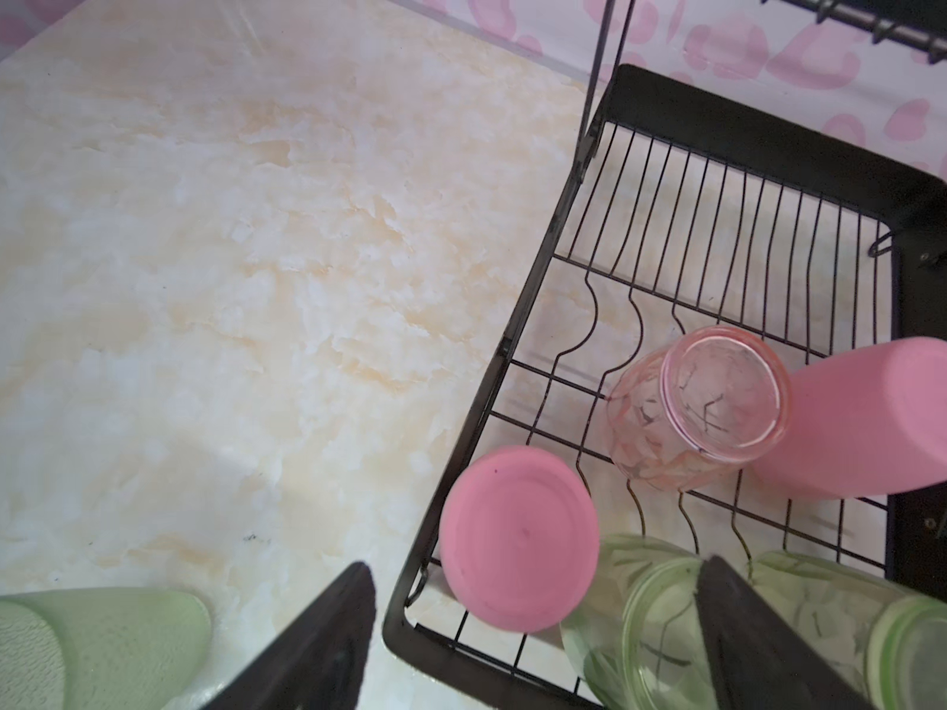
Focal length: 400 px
Q1. Check which of the pink cup and the dish rack is farther from the camera.
A1. the dish rack

Q2. How wide should I open the fingers to get around the pink cup? Report lengths in mm.
A2. ~60 mm

